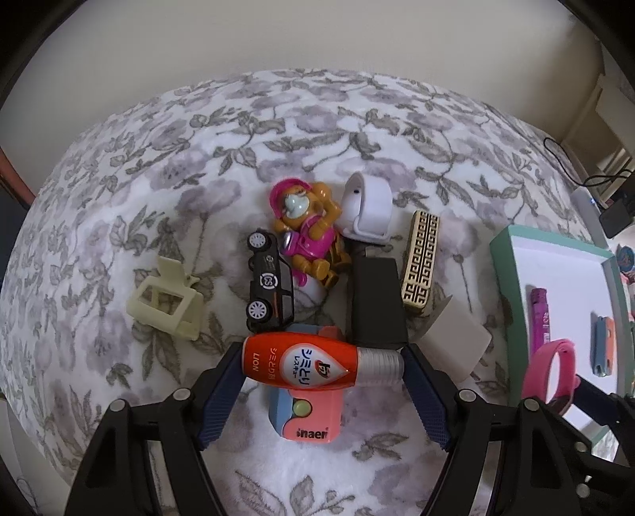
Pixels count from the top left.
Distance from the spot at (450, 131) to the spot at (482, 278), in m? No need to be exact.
Straight line: 0.21 m.
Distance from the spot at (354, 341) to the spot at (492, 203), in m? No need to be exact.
Straight line: 0.21 m.
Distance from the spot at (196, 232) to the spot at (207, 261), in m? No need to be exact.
Straight line: 0.03 m.
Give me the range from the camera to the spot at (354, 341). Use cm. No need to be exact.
It's 12 cm away.
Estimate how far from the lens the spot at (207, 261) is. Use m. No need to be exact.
I'd say 0.17 m.
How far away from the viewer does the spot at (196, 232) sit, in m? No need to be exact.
I'd estimate 0.18 m.
